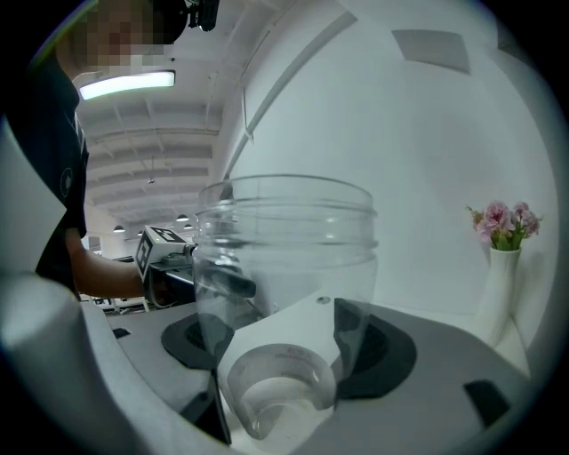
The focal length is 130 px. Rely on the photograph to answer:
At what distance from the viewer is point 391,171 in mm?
371

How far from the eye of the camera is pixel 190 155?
9.694ft

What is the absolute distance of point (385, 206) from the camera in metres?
0.411

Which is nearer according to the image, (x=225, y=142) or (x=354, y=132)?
(x=354, y=132)

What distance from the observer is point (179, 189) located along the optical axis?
4.586m

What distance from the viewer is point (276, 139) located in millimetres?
883

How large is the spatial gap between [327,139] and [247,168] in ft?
3.404

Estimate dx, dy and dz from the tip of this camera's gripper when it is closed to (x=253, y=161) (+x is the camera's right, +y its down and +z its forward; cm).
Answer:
(-29.6, -70.7, 111.1)

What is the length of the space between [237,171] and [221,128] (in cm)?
141.6

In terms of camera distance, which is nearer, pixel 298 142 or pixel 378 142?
pixel 378 142

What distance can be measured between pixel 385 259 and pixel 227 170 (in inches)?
85.96

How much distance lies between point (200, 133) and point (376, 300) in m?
3.560

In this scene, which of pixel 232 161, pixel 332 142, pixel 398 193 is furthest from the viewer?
pixel 232 161

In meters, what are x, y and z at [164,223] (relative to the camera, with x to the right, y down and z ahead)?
(-5.921, -0.219, 5.279)

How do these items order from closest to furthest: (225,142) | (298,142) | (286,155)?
(298,142), (286,155), (225,142)

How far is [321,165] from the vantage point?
0.611 metres

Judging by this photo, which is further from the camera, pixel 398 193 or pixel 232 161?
pixel 232 161

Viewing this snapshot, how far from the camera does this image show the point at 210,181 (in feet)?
14.042

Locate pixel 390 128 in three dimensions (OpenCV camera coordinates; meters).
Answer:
(0.373, -0.351, 0.333)

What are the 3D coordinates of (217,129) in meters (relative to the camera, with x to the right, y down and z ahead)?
(-1.392, -2.042, 2.234)

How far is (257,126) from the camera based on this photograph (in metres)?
1.093

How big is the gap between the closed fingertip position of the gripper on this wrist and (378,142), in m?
0.579

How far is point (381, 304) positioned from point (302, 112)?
104.9cm

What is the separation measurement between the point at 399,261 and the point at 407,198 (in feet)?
0.718

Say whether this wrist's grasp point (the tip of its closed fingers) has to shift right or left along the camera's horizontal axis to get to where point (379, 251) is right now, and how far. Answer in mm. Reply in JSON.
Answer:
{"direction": "right", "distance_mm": 366}

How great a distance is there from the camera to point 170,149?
2562mm
